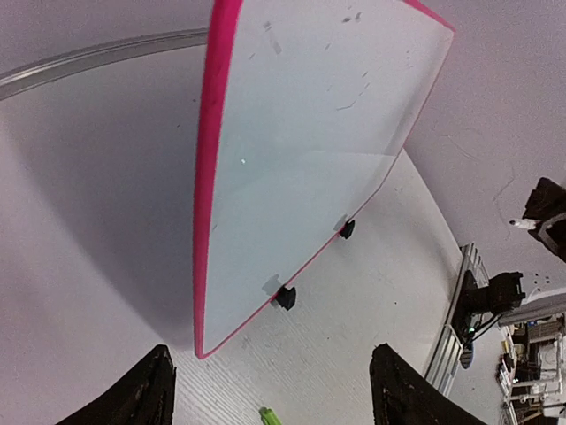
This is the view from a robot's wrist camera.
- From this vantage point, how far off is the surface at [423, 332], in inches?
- Its depth is about 19.3 inches.
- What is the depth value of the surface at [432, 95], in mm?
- The surface at [432, 95] sits about 616 millimeters away.
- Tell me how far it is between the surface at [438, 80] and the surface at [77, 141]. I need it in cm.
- Just about 71.1 centimeters.
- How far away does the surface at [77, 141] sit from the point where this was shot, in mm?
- Roughly 275 millimeters from the viewpoint.
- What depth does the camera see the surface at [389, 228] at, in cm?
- 53.3 centimeters from the camera.
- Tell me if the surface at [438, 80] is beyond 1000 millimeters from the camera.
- no
